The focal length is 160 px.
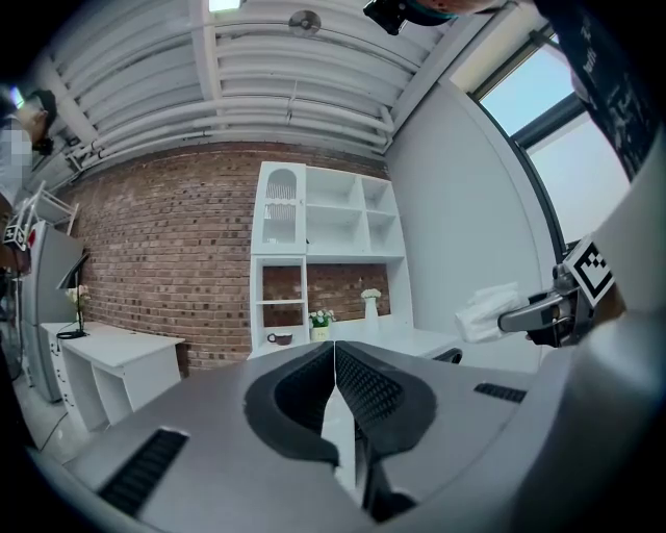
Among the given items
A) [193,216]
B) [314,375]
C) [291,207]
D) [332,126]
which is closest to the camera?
[314,375]

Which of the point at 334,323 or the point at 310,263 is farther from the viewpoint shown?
the point at 310,263

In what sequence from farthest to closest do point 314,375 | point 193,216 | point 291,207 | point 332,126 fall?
point 332,126 → point 193,216 → point 291,207 → point 314,375

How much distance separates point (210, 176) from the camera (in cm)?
105.1

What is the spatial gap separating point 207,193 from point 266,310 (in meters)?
1.078

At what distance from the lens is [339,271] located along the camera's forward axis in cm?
122.8

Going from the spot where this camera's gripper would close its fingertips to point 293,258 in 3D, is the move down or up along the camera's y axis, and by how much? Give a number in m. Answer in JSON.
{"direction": "up", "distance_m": 0.093}

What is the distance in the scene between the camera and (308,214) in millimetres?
1030

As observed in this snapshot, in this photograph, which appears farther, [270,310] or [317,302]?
[317,302]

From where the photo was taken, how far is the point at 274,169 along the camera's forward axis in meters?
0.889

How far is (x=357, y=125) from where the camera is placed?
121.4 cm

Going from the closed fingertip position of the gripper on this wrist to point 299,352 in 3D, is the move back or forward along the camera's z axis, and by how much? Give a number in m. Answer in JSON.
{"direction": "back", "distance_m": 0.019}

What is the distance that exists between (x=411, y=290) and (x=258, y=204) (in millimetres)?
1450

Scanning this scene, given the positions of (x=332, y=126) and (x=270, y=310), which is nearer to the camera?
(x=270, y=310)

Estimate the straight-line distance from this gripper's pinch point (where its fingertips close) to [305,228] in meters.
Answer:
0.822

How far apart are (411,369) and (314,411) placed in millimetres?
64

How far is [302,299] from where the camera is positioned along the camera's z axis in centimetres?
83.8

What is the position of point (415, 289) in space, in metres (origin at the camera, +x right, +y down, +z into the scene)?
(0.781, 0.227, 1.361)

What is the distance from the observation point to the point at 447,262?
3.406 ft

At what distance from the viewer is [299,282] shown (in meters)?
1.124

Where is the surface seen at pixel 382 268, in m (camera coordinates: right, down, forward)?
(0.443, 0.020, 1.350)

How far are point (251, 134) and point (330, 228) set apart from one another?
1.230 metres

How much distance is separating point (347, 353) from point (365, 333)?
1005 mm

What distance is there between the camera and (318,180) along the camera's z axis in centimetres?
109.6

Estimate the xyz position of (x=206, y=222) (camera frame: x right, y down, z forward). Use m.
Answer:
(-0.963, -0.334, 0.994)

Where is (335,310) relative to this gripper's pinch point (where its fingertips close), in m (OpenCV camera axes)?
(0.017, 0.288, 1.051)

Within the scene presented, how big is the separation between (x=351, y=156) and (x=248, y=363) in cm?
191.2
